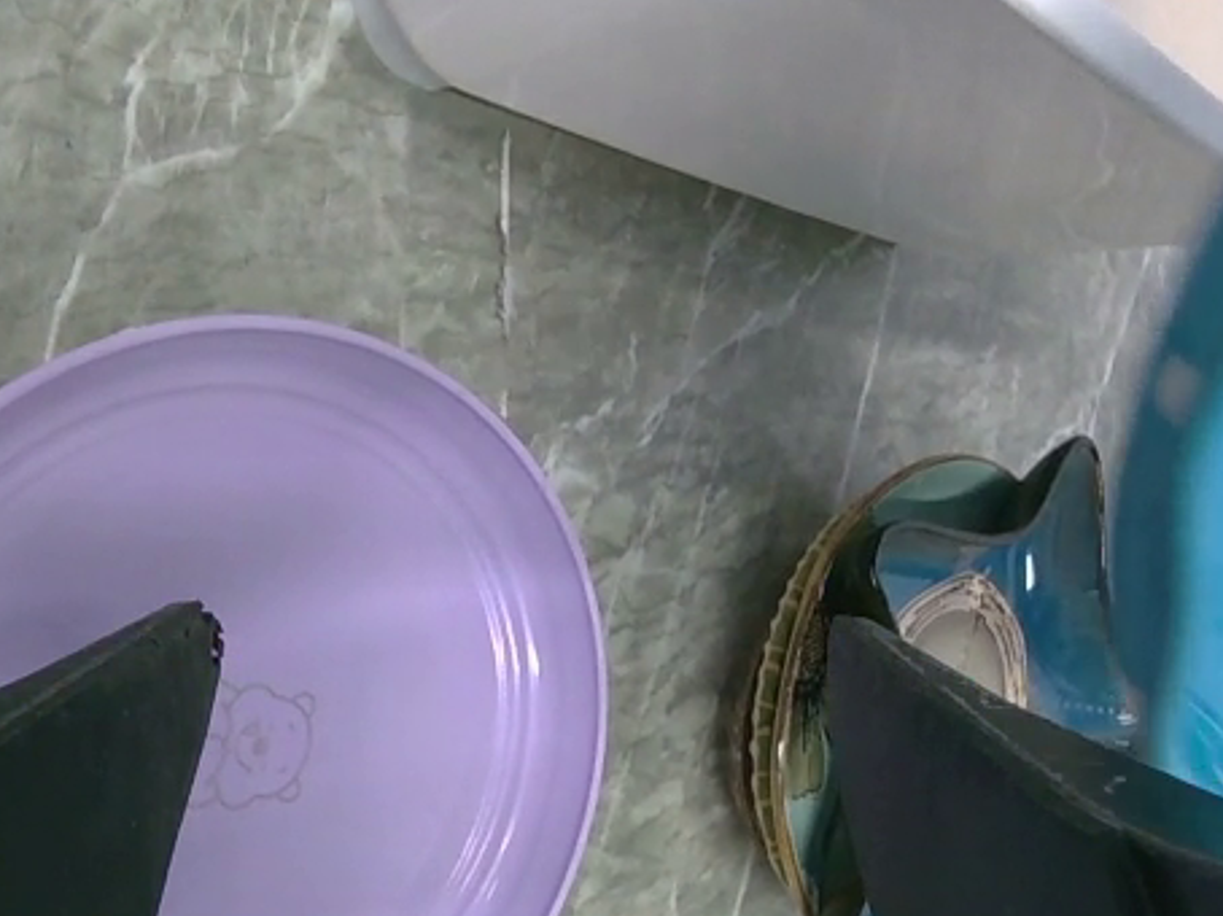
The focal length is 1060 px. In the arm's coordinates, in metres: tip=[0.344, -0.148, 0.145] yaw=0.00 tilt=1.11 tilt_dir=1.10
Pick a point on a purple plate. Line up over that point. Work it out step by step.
Purple plate: pixel (286, 475)
Spot straight below the gripper: (162, 601)
Gap right in the image ≈ 0.030 m
Gap up in the image ≈ 0.031 m
Image right, in the arm's axes = (cos(yaw), sin(yaw)) = (cos(0.00), sin(0.00)) = (1.000, 0.000)
Image up, in the arm's axes = (-sin(yaw), cos(yaw)) = (0.000, 1.000)
Move = gap right × image right + gap up × image up = 0.030 × (1.000, 0.000) + 0.031 × (0.000, 1.000) = (0.030, 0.031) m
Goal = tip + move = (0.344, -0.148) + (0.030, 0.031) = (0.374, -0.117) m
Distance to move = √(0.030² + 0.031²) = 0.043 m
Lined up to begin with (within 0.02 m)? 0.043 ≥ 0.02, so no
